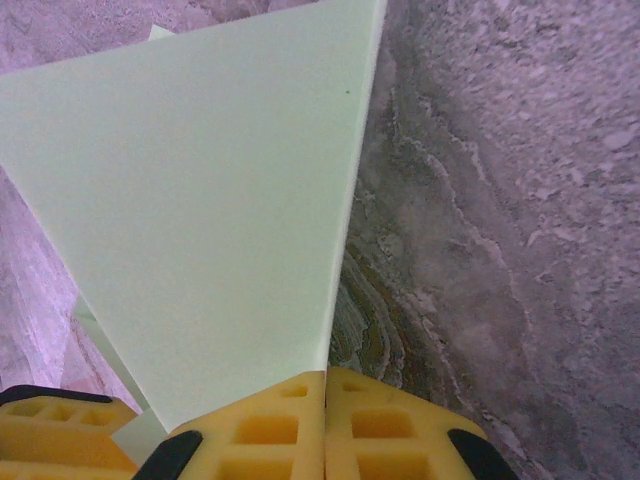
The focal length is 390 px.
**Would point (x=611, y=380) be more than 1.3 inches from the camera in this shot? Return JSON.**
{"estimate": true}

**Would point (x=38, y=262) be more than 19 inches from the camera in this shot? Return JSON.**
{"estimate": false}

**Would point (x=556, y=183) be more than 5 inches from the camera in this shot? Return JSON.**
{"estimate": false}

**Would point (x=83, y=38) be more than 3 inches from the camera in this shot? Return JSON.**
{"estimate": true}

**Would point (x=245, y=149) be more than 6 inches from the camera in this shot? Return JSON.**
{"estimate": false}

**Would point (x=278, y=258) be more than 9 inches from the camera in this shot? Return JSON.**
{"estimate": false}

